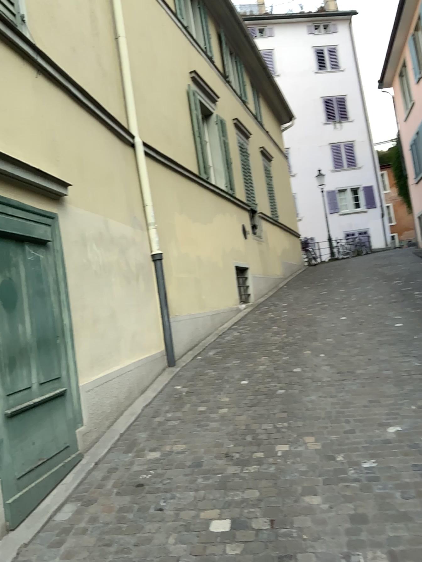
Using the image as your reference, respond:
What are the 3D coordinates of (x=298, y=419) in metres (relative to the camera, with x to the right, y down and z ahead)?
(0.68, 1.08, 3.96)

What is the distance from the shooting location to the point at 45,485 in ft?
10.4

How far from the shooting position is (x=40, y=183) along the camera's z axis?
12.0 ft

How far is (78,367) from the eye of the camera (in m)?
3.93

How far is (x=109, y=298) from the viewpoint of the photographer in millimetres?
4745

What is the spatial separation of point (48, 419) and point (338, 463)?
1.89 metres

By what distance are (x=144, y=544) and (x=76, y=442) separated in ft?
4.26

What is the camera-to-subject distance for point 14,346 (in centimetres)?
310

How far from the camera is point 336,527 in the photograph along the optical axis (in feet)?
8.15

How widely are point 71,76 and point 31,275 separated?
2.35m

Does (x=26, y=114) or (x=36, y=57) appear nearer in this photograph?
(x=26, y=114)

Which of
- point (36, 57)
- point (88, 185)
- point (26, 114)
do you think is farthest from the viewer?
point (88, 185)

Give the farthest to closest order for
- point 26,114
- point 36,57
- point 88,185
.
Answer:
point 88,185
point 36,57
point 26,114

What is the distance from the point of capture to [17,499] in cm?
289

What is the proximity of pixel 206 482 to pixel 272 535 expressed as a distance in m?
0.68

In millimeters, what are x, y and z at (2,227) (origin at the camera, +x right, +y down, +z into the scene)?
(-1303, -333, 3157)

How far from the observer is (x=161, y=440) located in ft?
12.7

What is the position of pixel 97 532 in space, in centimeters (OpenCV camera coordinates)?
(-61, 135, 273)

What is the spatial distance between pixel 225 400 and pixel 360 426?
1.36 meters

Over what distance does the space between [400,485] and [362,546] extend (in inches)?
23.6

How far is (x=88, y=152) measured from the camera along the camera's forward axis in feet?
15.6

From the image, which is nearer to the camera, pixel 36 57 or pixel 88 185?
pixel 36 57
